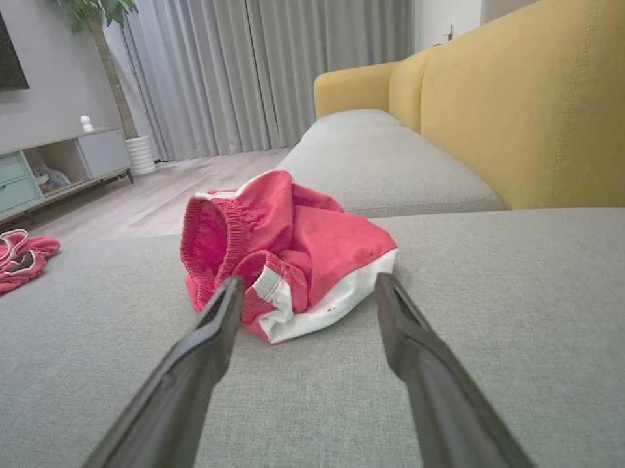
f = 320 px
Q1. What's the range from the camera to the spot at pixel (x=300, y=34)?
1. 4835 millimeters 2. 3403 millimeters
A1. 2

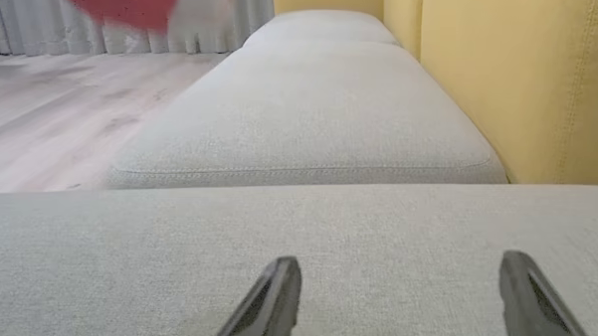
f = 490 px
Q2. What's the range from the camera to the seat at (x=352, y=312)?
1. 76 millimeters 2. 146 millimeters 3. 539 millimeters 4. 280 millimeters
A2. 4

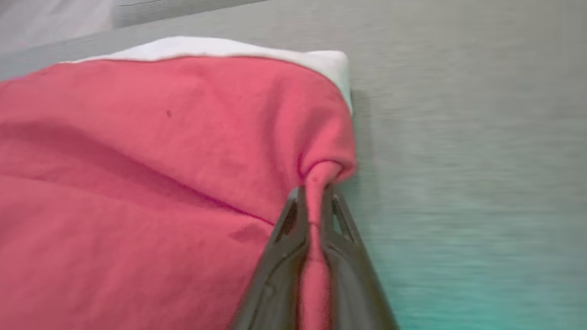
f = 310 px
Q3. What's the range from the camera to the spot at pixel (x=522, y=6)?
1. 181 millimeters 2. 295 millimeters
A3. 1

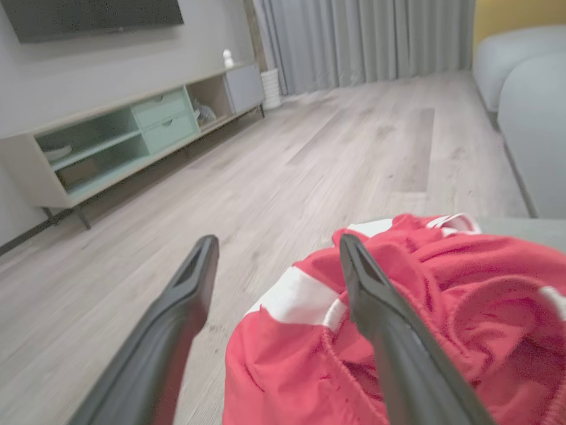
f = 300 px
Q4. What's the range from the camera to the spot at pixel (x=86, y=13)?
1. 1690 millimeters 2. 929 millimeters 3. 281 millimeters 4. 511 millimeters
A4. 1

